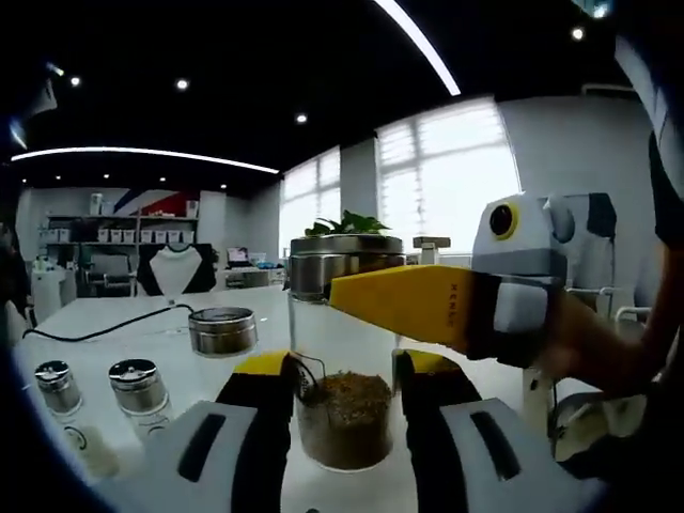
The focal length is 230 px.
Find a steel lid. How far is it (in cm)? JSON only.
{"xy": [364, 243], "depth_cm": 8.4}
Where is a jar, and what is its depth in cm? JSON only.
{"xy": [345, 395], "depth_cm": 8.4}
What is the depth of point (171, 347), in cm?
29.2
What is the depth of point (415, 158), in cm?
244.5
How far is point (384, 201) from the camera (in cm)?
274.7
